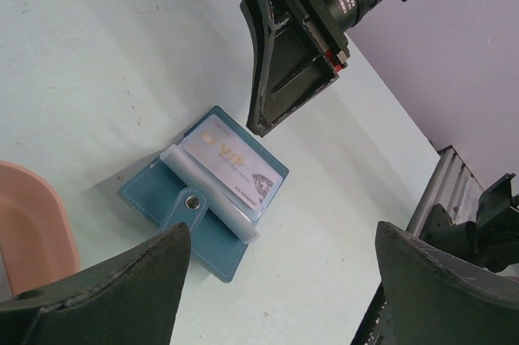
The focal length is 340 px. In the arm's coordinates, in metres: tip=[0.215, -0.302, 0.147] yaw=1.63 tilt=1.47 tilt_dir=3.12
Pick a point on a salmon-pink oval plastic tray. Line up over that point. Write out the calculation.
Salmon-pink oval plastic tray: at (31, 221)
Spot straight below the gripper: (171, 298)
Offset right in the picture ≈ -0.098 m
Offset up in the picture ≈ 0.031 m
Picture right, in the arm's axes = (cos(yaw), sin(yaw)) = (cos(1.63), sin(1.63)) = (-0.059, 0.998)
Picture up, in the arm's axes = (-sin(yaw), cos(yaw)) = (-0.998, -0.059)
Move = offset right * picture right + offset up * picture up = -0.098 * (-0.059, 0.998) + 0.031 * (-0.998, -0.059) = (-0.025, -0.100) m
Goal = tip + move = (0.215, -0.302) + (-0.025, -0.100) = (0.190, -0.402) m
Length of the move = sqrt((-0.025)^2 + (-0.100)^2) = 0.103 m
Lined up before moving (within 0.02 m)? 0.103 >= 0.02, so no
